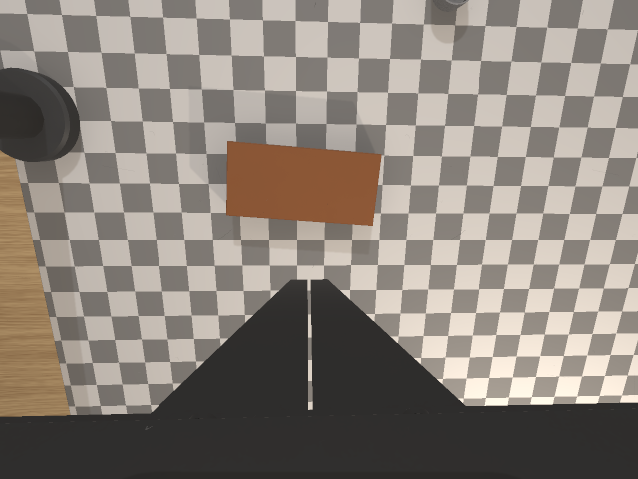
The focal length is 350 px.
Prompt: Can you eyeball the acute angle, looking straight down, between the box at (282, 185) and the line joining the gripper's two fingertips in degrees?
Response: 5

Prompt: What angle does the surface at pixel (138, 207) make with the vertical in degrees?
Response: 90

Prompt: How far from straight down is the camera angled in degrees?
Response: 16

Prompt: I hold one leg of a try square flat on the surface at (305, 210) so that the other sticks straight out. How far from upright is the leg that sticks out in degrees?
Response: 0

